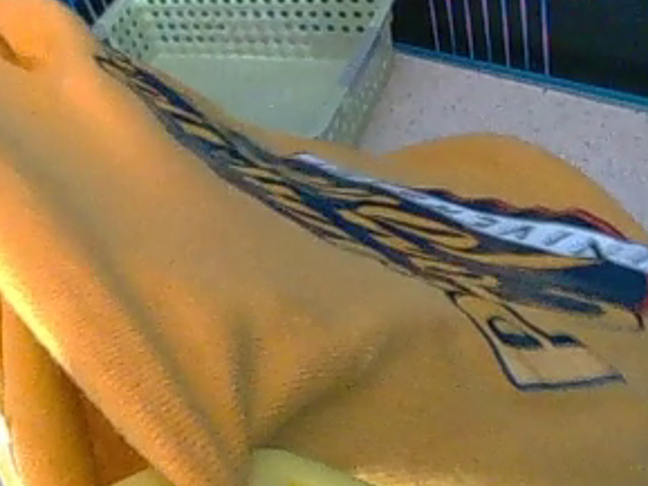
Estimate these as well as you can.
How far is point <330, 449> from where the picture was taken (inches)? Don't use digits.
Four inches.

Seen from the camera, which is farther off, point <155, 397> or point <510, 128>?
Point <510, 128>.

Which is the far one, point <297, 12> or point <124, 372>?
Point <297, 12>.

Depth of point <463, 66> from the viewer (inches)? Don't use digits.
Thirty-two inches.

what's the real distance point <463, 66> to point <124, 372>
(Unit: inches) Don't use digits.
Thirty inches.

